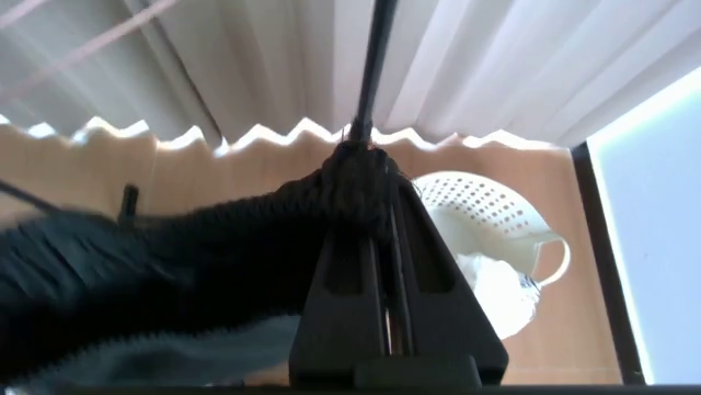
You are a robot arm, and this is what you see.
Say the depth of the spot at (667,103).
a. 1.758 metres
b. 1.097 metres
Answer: b
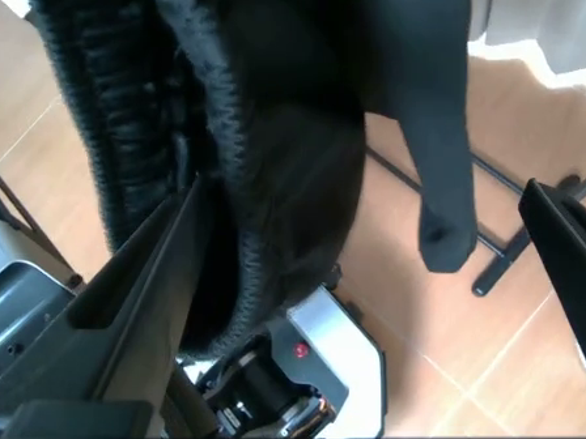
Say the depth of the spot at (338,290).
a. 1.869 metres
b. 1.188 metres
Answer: b
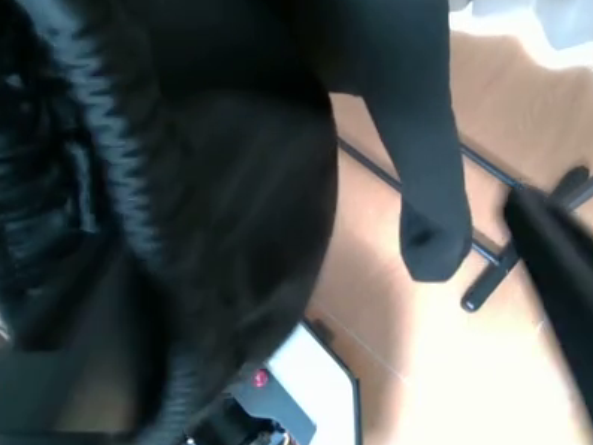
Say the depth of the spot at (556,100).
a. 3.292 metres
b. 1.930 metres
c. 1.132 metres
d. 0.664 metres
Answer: c
